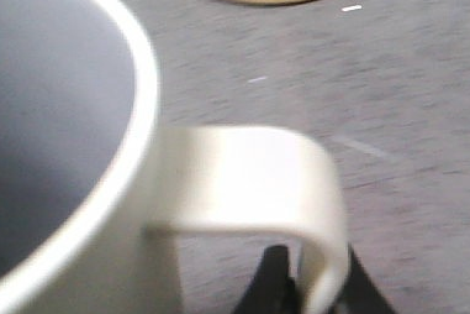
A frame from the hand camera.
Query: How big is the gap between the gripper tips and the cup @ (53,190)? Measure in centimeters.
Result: 5.7 centimeters
